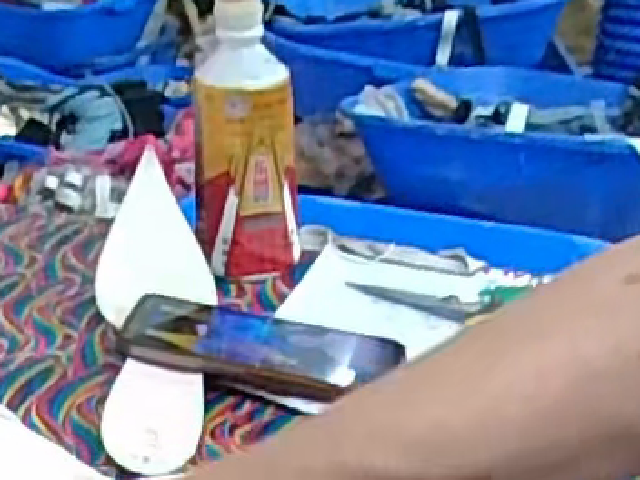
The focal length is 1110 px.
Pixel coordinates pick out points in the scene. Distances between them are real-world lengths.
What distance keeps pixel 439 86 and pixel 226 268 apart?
55.69 inches

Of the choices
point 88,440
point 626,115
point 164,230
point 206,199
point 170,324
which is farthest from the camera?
point 626,115

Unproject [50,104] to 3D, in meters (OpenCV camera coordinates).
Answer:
(-0.510, -0.258, 2.068)

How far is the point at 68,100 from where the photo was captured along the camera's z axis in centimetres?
207.8

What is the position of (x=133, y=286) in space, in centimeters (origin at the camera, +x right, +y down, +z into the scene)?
(-11.8, 2.9, 69.6)

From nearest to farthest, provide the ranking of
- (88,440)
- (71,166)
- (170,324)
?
1. (88,440)
2. (170,324)
3. (71,166)

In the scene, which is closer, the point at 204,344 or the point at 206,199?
the point at 204,344

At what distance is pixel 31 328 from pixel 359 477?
18.48 inches

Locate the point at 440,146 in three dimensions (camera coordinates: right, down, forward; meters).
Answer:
(0.182, -0.143, 1.748)

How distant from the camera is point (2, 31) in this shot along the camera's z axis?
2.627m

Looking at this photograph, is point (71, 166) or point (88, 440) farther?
point (71, 166)

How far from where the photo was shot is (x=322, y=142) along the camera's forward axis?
2.291 meters

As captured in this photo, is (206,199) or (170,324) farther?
(206,199)

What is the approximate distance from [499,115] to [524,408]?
1778mm

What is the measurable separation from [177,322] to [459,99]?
147.8 cm

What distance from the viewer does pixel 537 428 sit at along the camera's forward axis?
0.299 meters

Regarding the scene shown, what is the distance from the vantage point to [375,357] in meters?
0.662

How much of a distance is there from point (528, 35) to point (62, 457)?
6.763 feet

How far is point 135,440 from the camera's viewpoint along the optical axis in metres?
0.571

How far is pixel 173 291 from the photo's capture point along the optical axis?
2.322 ft

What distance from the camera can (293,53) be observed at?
2100 millimetres

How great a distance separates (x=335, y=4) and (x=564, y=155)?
97.1 centimetres

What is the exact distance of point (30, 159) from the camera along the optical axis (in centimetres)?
186.8
